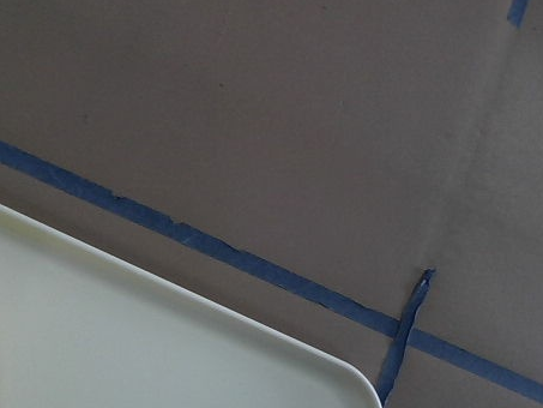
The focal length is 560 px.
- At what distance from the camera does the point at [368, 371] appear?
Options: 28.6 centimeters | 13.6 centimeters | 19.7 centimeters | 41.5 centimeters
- 28.6 centimeters
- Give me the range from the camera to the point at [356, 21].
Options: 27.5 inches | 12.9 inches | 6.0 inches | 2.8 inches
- 12.9 inches
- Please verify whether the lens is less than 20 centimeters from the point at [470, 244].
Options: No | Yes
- No
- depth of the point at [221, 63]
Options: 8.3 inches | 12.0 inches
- 12.0 inches
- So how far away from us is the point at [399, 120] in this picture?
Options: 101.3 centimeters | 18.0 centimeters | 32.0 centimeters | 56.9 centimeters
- 32.0 centimeters
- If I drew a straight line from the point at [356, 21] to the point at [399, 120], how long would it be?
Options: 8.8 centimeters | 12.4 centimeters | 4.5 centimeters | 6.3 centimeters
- 6.3 centimeters
